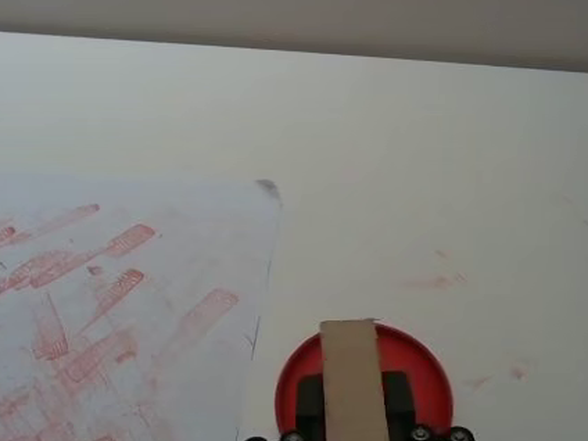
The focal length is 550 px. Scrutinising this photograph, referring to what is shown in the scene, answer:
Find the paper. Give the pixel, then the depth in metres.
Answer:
(61,333), 0.225 metres

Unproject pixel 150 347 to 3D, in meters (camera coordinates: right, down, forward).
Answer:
(-0.057, 0.050, 0.219)

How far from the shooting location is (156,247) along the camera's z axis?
257mm

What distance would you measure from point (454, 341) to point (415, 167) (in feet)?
0.348

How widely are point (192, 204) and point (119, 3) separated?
0.568 feet

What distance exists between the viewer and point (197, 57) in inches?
14.31

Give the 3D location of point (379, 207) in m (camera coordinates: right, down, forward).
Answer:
(0.042, -0.006, 0.268)

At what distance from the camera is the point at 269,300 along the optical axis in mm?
232

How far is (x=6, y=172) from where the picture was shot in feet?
0.972

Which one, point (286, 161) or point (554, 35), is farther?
point (554, 35)

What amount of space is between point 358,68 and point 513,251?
0.161 meters

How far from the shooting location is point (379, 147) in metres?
0.296

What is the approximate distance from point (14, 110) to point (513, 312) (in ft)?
0.970

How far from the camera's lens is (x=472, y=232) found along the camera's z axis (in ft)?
0.833

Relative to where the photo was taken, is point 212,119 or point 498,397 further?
point 212,119

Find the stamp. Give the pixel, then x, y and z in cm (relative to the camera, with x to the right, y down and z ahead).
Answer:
(352, 365), at (1.7, 4.3, 15.8)

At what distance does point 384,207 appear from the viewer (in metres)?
0.268

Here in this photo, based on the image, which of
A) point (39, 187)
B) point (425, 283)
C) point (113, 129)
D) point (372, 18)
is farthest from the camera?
point (372, 18)

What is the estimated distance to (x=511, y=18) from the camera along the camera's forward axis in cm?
32.4
